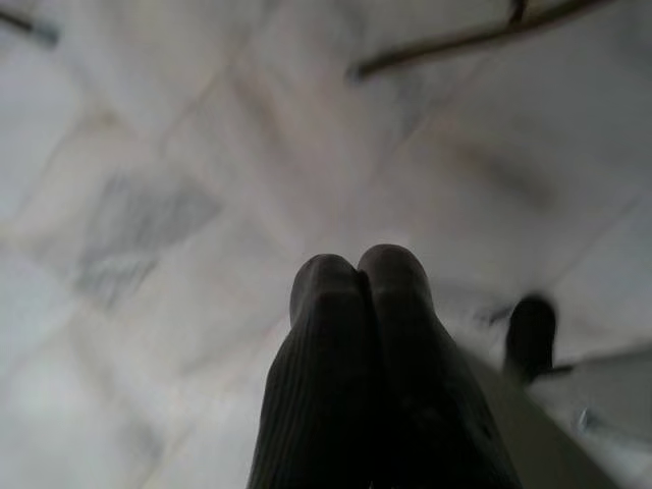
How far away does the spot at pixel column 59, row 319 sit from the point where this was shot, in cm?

Around 64.9 centimeters

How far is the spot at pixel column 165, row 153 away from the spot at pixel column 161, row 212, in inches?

Around 3.6 inches

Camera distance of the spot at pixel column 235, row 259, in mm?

Around 643 millimeters

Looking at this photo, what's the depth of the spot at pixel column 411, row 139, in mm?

Around 634 millimeters

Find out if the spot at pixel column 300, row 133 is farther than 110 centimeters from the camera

No

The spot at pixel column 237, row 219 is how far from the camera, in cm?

Around 64.1 centimeters

